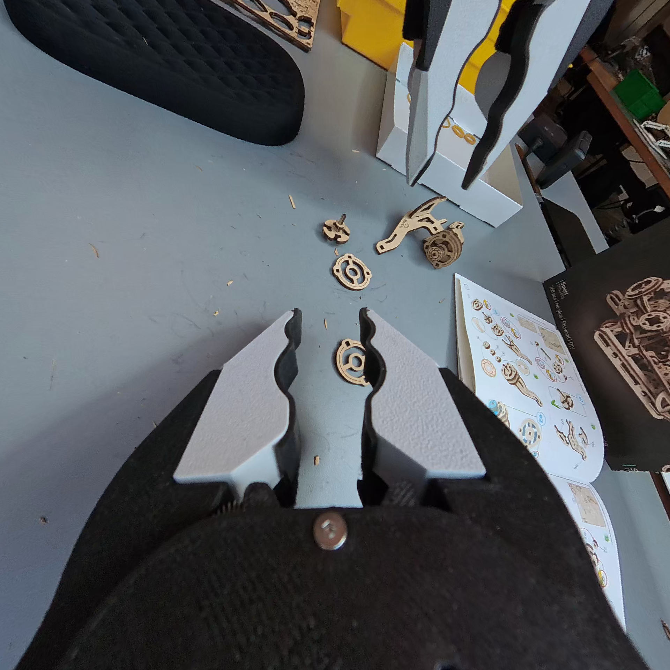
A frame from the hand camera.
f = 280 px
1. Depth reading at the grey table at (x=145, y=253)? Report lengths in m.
0.153
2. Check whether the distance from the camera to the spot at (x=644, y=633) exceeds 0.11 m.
yes
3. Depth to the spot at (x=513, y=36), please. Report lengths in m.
0.161
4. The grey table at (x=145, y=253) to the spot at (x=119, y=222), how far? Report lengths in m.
0.023
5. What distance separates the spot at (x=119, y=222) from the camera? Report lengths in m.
0.154
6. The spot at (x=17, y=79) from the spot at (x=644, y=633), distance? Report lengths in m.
0.535
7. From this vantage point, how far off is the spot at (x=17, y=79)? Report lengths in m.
0.158
